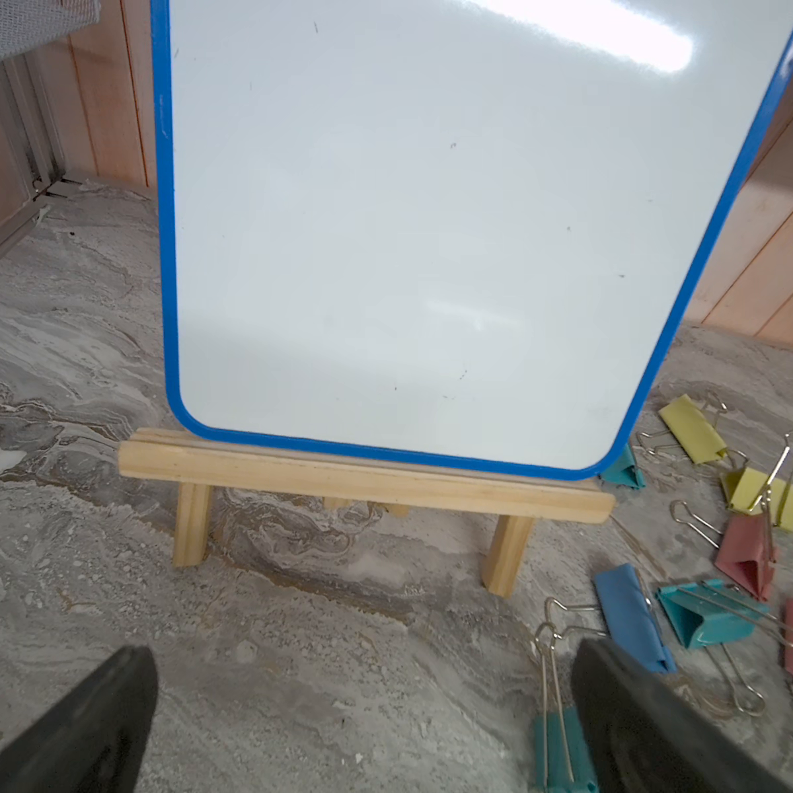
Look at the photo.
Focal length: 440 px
If the frame stays fixed, which way must the picture move to put the wooden easel in the centre, left or right?
A. left
B. right
Answer: B
Sweeping your eyes left to right across the picture, which one do you see second, the blue clip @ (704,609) or the wooden easel?
A. the wooden easel
B. the blue clip
Answer: B
Is the strip of image to the left of the blue clip narrower than the strip to its right?
A. yes
B. no
Answer: B
